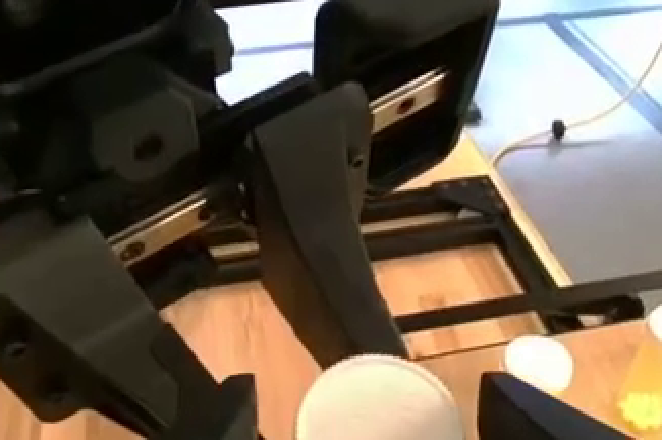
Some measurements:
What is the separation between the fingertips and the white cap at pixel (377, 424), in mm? 7 mm, roughly.
